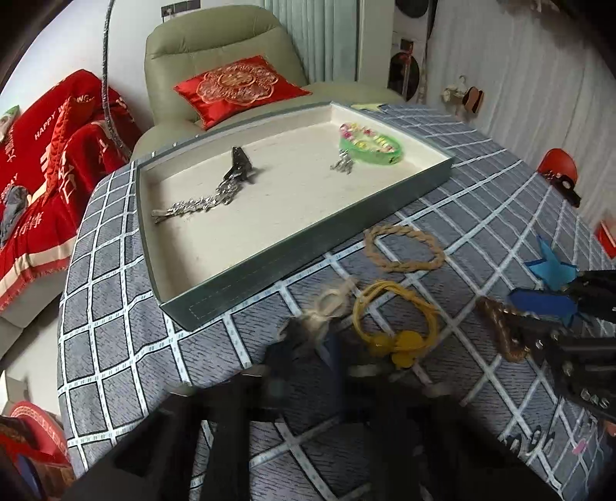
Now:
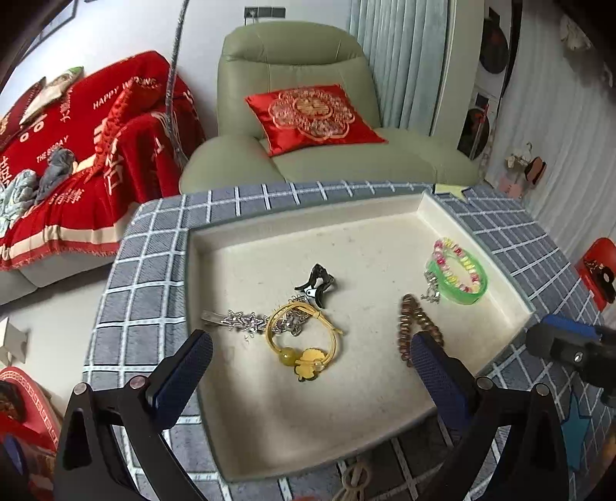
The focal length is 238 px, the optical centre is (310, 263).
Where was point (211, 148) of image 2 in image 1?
[150, 135]
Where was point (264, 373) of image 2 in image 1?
[204, 234]
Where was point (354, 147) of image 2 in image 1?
[279, 103]
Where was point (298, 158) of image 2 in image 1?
[230, 123]
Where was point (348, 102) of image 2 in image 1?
[270, 68]
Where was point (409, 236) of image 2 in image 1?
[324, 135]
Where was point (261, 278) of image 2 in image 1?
[199, 182]
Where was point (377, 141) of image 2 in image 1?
[302, 94]
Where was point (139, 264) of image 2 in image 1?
[102, 213]
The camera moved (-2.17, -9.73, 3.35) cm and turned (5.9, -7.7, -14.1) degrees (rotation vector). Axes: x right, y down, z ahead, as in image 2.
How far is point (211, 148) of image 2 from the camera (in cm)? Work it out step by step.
Match in image 1: (150, 135)
Lens distortion: too large to triangulate
Estimated depth ≈ 57.4 cm
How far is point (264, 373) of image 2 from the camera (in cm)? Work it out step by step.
Match in image 1: (204, 234)
Lens distortion: too large to triangulate
Estimated depth ≈ 15.1 cm
